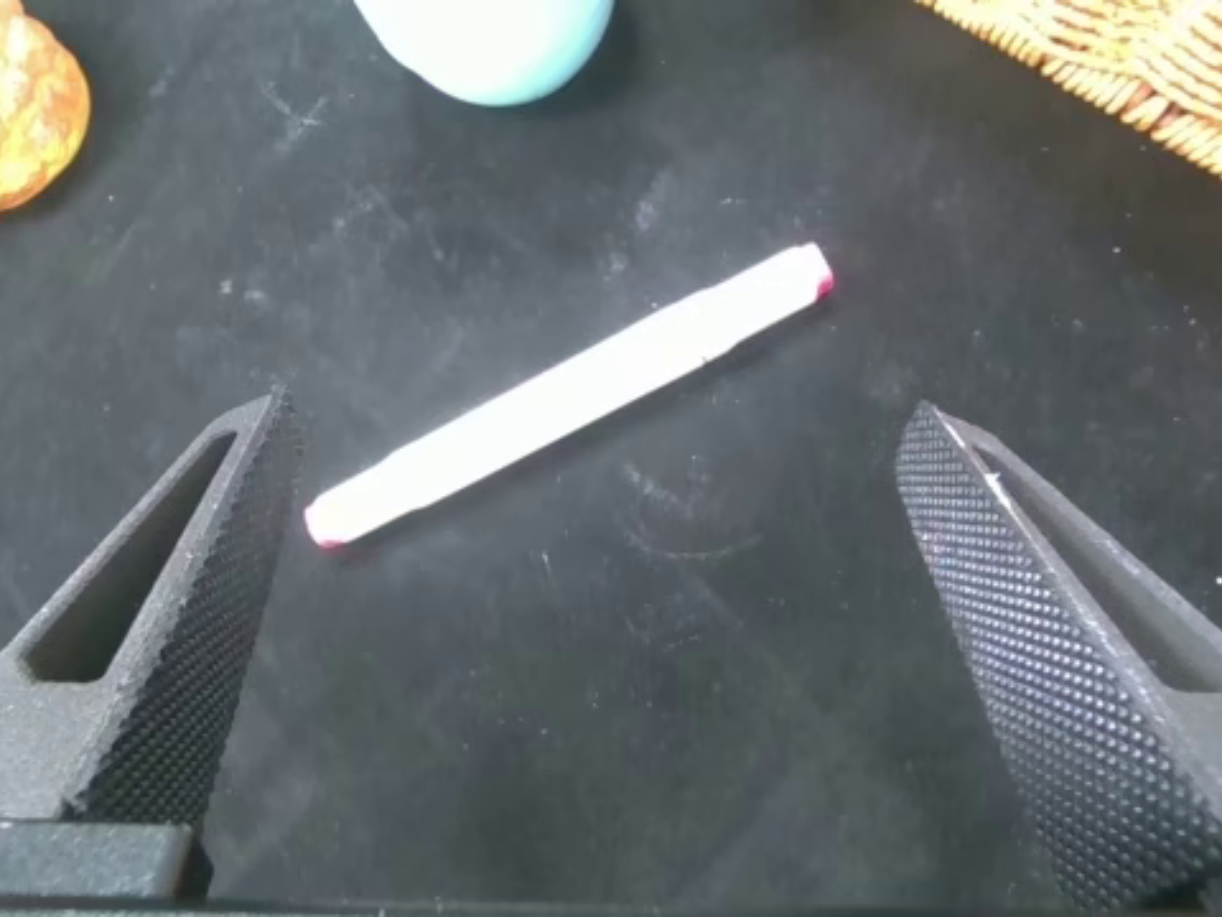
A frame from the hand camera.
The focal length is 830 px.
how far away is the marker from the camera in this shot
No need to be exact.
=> 8 in
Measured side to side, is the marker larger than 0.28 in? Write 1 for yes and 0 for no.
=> 1
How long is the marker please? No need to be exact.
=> 6 in
